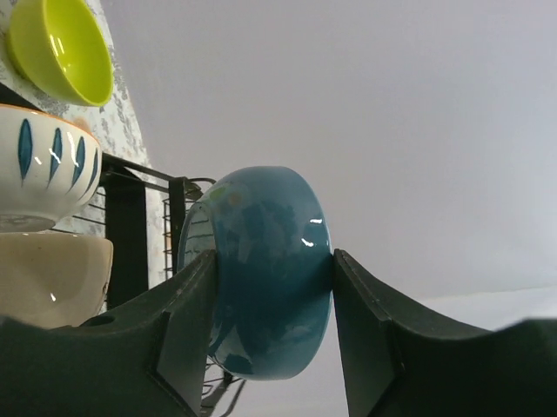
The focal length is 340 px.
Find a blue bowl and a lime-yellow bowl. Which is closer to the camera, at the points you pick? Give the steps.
Blue bowl: at (259, 216), depth ≈ 14.0 cm
Lime-yellow bowl: at (58, 32), depth ≈ 34.8 cm
Comparison: 14.0 < 34.8
Answer: blue bowl
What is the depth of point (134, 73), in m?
0.587
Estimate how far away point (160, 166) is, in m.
0.670
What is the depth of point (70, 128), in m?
0.201
